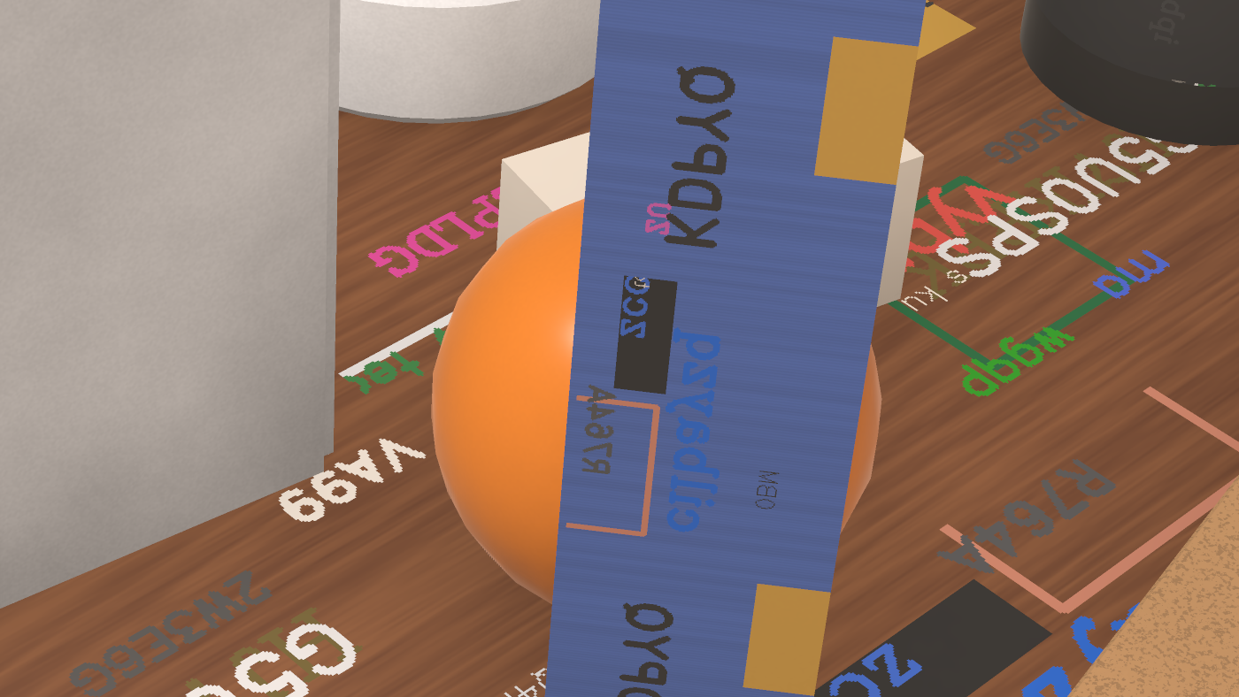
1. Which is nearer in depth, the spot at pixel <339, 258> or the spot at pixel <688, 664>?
spot at pixel <688, 664>
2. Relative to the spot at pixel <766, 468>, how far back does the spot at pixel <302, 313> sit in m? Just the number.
0.111
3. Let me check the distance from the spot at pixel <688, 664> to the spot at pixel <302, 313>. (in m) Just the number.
0.118
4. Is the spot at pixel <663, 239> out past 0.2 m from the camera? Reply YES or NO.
YES
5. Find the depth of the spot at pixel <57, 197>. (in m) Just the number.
0.464
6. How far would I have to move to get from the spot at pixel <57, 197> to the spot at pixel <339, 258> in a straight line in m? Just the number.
0.128
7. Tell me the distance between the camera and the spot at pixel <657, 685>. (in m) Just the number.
0.431
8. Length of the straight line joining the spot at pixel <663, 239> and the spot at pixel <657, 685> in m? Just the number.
0.080
